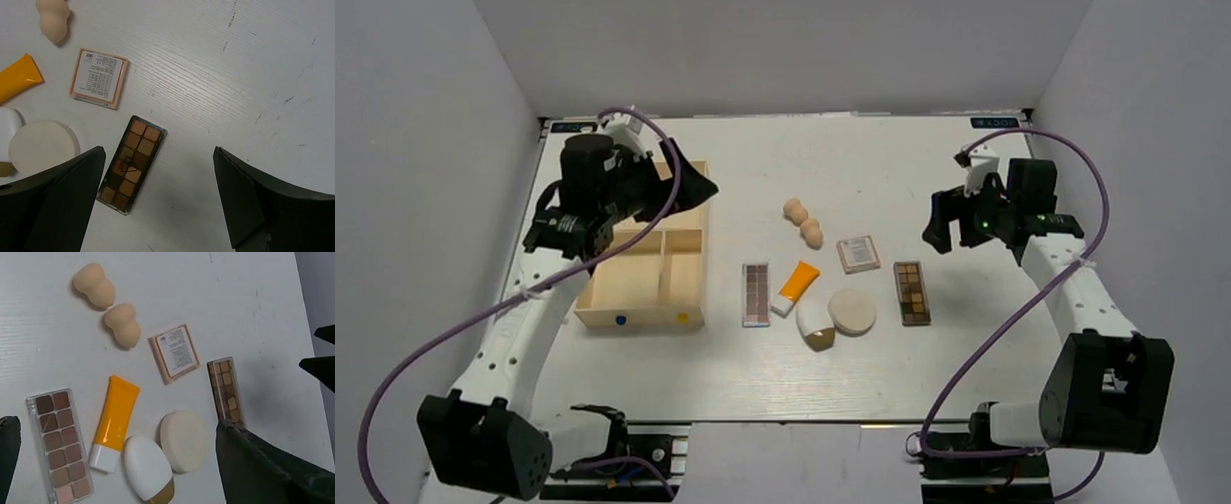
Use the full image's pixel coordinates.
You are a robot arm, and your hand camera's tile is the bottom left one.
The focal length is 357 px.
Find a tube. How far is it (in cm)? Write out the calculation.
Pixel: (115, 421)
Opposite edges: (98, 471), (125, 381)
Span in the image = √((125 − 98)² + (471 − 381)²) = 94 px
Real span ≈ 11.7 cm
Distance from the camera = focal length × real span ÷ span in the image = 357 × 11.7 ÷ 94 = 44.4 cm
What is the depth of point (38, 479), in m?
0.388
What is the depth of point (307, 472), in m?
0.088
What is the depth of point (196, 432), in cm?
52.1
